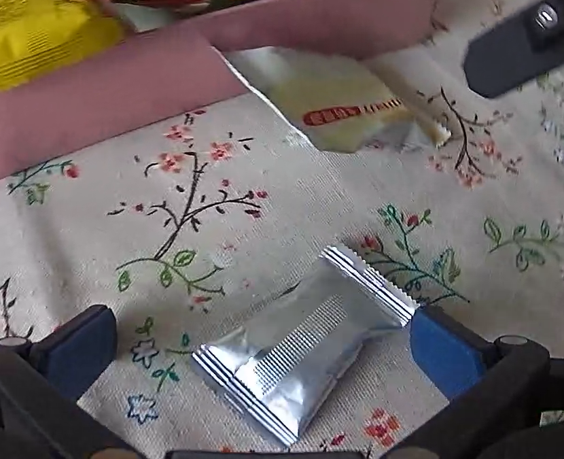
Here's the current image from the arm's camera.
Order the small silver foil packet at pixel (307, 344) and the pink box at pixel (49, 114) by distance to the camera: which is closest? the small silver foil packet
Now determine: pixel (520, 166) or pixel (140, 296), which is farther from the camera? pixel (520, 166)
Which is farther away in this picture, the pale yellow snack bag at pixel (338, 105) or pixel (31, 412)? the pale yellow snack bag at pixel (338, 105)
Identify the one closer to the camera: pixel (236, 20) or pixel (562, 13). pixel (562, 13)
